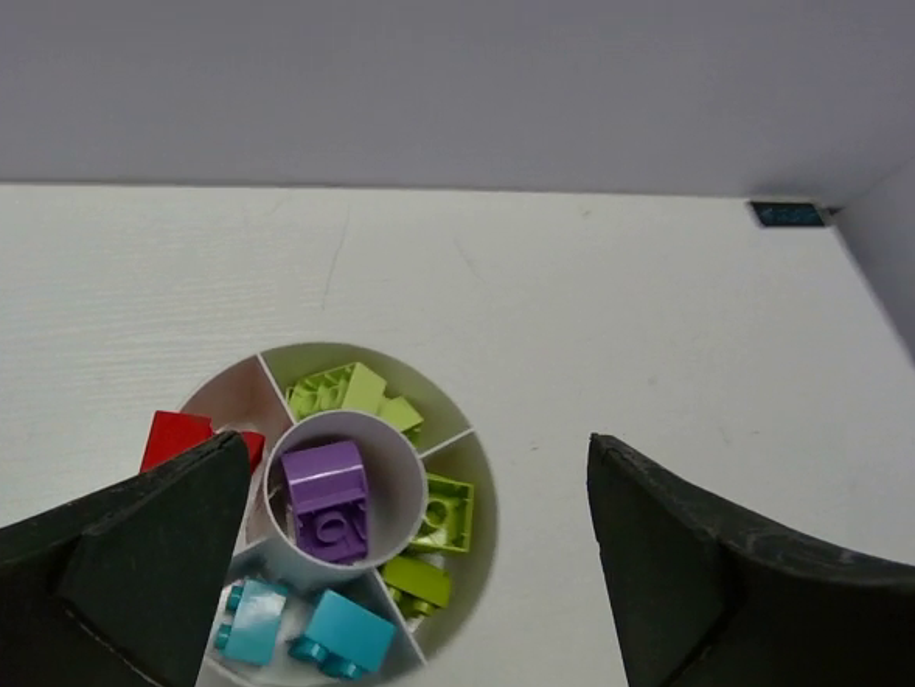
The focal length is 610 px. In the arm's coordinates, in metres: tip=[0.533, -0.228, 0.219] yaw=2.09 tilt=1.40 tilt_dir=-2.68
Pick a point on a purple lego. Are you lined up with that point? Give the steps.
Purple lego: pixel (327, 474)
Spot straight below the gripper: (325, 550)
Gap right in the picture ≈ -0.004 m
Gap up in the picture ≈ 0.029 m
Picture right, in the arm's axes = (cos(yaw), sin(yaw)) = (cos(2.09), sin(2.09)) = (-0.496, 0.868)
Picture up, in the arm's axes = (-sin(yaw), cos(yaw)) = (-0.868, -0.496)
Move = gap right * picture right + gap up * picture up = -0.004 * (-0.496, 0.868) + 0.029 * (-0.868, -0.496) = (-0.023, -0.018) m
New position = tip + move = (0.533, -0.228) + (-0.023, -0.018) = (0.510, -0.246) m
Distance to move = sqrt((-0.023)^2 + (-0.018)^2) = 0.029 m
Lined up (within 0.02 m)? 0.029 >= 0.02, so no
